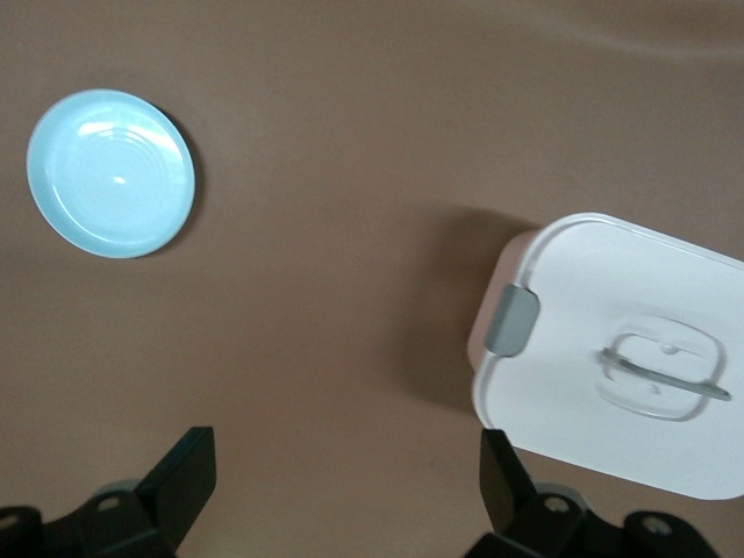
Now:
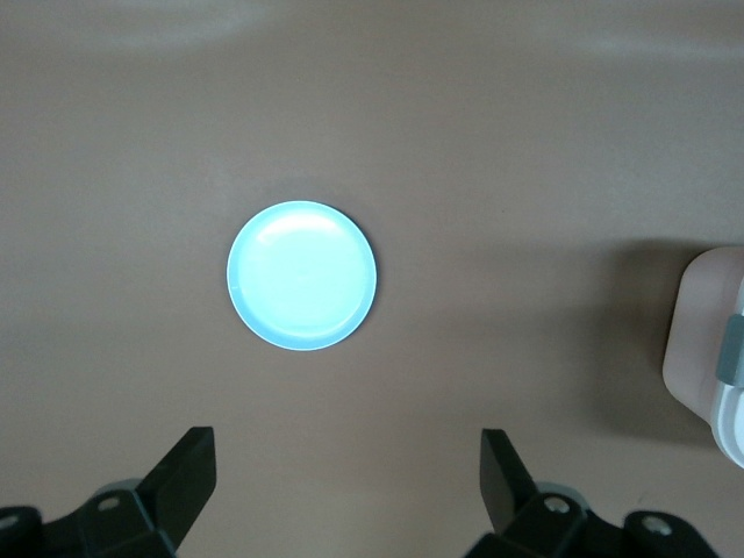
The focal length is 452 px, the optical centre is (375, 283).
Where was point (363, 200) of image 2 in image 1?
[194, 107]
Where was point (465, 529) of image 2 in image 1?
[255, 470]
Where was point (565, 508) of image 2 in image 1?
on the gripper
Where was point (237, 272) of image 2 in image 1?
[42, 157]
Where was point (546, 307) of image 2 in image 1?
[368, 259]
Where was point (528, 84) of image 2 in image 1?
[386, 21]
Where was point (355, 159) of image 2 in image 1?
[191, 61]
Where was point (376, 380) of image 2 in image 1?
[182, 303]
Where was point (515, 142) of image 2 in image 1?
[363, 80]
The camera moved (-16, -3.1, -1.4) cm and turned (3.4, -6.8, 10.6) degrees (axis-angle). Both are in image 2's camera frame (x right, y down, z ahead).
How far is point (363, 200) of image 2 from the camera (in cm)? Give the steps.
Same point in image 1: (194, 107)
Lens distortion: small
Without the rotation = (194, 107) rotated by (-3.4, 6.8, -10.6) degrees = (231, 173)
Parallax in x = 231 - 363 = -132 px
Pixels from centre = 231 - 375 = -144 px
Depth = (focal length * move right - pixels from centre * move ahead) / parallax = (452 * (-16) - (-144) * (-1.4)) / (-132) = (-7232 - 201.6) / (-132) = -7433.6 / (-132) = 56.3 cm
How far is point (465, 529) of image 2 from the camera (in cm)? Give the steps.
Same point in image 1: (255, 470)
Lens distortion: small
Without the rotation = (255, 470) rotated by (-3.4, 6.8, -10.6) degrees = (347, 512)
Parallax in x = 347 - 465 = -118 px
Pixels from centre = 347 - 375 = -28 px
Depth = (focal length * move right - pixels from centre * move ahead) / parallax = (452 * (-16) - (-28) * (-1.4)) / (-118) = (-7232 - 39.2) / (-118) = -7271.2 / (-118) = 61.6 cm
